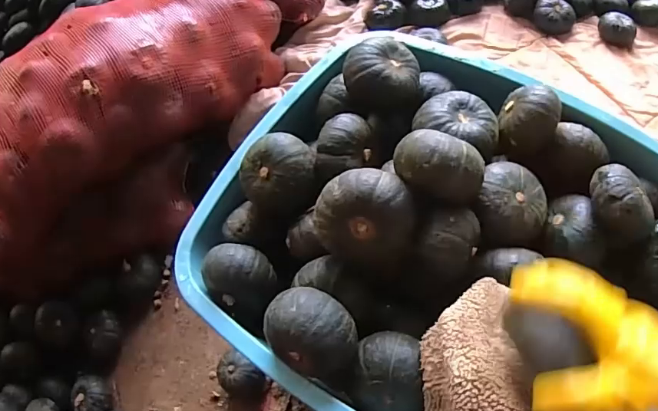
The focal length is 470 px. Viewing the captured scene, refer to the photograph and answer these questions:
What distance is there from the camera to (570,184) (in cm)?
54.2

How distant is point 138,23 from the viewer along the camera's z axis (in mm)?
801

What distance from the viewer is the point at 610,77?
0.864 metres

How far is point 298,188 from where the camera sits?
523mm

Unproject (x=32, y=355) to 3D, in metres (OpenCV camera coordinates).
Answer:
(-0.618, 0.253, 0.777)

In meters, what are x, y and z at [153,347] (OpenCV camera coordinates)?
(-0.360, 0.259, 0.863)

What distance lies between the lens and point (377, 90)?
0.552 metres

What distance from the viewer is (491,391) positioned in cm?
33.6

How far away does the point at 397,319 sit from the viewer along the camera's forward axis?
1.744 ft

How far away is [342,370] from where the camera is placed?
44.0 cm

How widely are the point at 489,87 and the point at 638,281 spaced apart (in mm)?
302

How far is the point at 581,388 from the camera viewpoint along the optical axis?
0.281 metres

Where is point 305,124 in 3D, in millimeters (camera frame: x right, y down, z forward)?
(-34, -106, 617)
